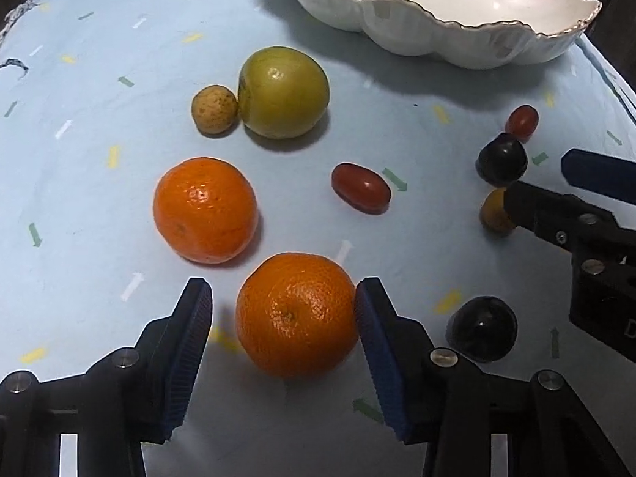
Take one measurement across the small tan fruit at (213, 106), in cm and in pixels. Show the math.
Real size ≈ 2.7 cm
Edge pixels: (204, 88), (226, 132)
Apparent size = sqrt((226 - 204)^2 + (132 - 88)^2) = 49 px
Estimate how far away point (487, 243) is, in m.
0.164
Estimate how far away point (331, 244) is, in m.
0.167
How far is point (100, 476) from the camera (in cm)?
4.2
